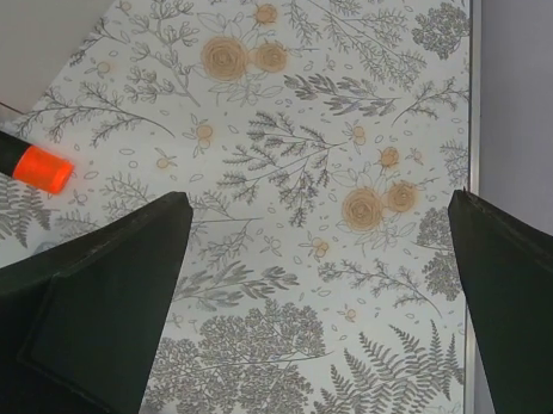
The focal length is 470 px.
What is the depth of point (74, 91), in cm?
36.6
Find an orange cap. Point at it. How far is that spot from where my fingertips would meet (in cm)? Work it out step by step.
Where the fingertips would meet: pixel (318, 201), depth ≈ 14.9 cm
Orange cap: pixel (42, 171), depth ≈ 34.0 cm
Forward = object depth - fingertip depth = 34.0 - 14.9 = 19.1 cm
Right of the fingertips ≈ -20.4 cm
Down from the fingertips ≈ 0.3 cm
Total distance = sqrt(forward^2 + right^2 + down^2) = sqrt(19.1^2 + (-20.4)^2 + 0.3^2) = 27.9 cm
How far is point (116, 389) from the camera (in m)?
0.097
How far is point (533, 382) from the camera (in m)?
0.090
